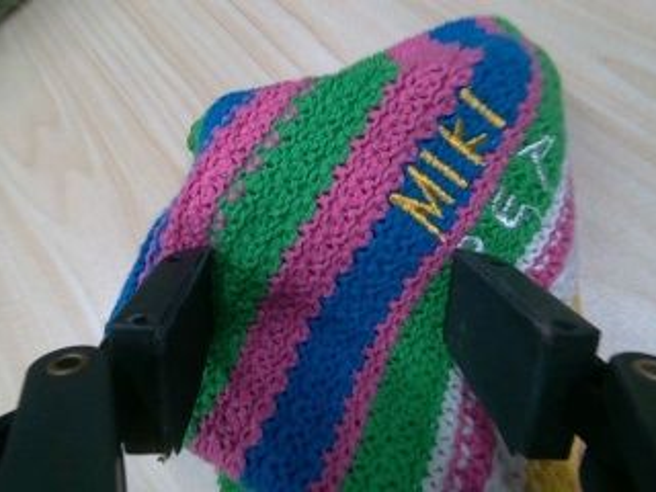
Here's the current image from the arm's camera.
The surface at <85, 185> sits 18.5 centimetres from the camera.
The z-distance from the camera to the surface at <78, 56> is 21.4 centimetres.
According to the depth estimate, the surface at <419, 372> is 9.2 centimetres from the camera.
